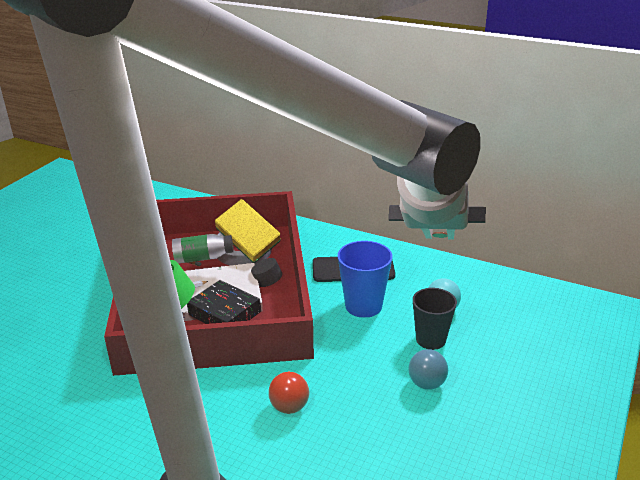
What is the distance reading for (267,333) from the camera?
3.435 ft

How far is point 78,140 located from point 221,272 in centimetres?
80.9

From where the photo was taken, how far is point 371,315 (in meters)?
1.166

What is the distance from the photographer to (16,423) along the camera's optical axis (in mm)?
979

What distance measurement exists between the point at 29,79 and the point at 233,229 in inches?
103.28

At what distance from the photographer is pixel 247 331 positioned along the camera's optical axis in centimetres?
104.1

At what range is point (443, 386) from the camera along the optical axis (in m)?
1.030

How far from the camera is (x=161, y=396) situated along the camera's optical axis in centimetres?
57.4

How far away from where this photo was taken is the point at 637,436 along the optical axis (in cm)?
195.9

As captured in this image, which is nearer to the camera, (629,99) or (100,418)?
(100,418)

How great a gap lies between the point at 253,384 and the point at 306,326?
11.4 cm

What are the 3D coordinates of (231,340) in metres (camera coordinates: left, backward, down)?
(0.130, -1.046, 0.148)

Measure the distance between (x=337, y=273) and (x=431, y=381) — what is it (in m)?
0.324

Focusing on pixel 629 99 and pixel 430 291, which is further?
pixel 629 99

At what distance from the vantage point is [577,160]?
1378mm

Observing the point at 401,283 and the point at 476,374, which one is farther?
the point at 401,283

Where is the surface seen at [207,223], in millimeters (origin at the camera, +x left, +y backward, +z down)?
(219, -1385, -32)

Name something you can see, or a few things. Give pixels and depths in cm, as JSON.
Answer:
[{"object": "box", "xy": [223, 304], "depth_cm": 112.0}]
